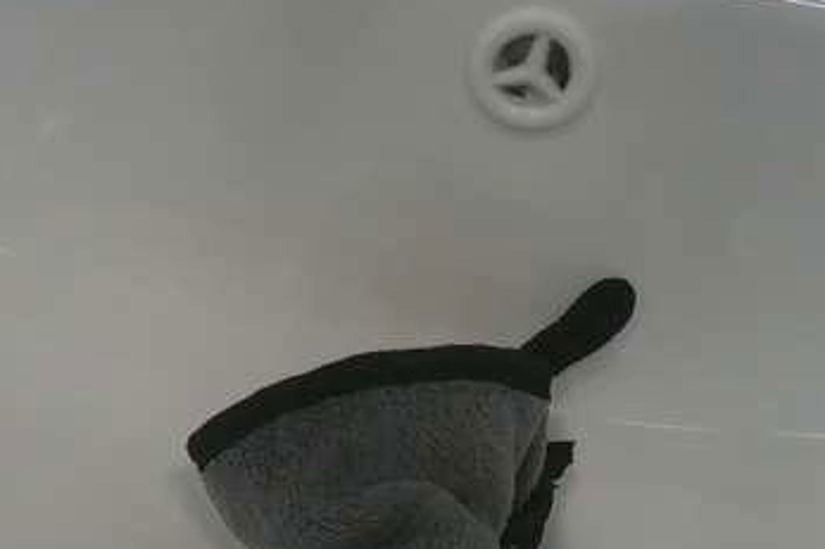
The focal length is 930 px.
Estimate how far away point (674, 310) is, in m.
0.234
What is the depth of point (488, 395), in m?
0.204
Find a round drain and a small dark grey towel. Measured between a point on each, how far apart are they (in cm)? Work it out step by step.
Round drain: pixel (533, 67), depth: about 21.0 cm
Small dark grey towel: pixel (369, 474), depth: about 19.6 cm
Offset in the image plane: about 9.8 cm
Depth offset = 21.0 - 19.6 = 1.4 cm
Distance = sqrt(offset in the image plane^2 + depth offset^2) = sqrt(9.8^2 + 1.4^2) = 9.9 cm
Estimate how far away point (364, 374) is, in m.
0.204
